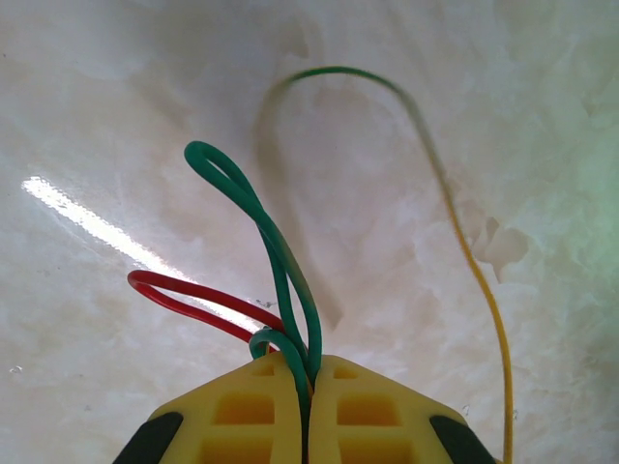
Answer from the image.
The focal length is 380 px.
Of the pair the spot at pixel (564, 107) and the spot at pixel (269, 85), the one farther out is the spot at pixel (564, 107).
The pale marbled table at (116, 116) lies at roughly 12.7 cm from the camera.
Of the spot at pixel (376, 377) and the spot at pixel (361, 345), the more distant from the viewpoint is the spot at pixel (361, 345).
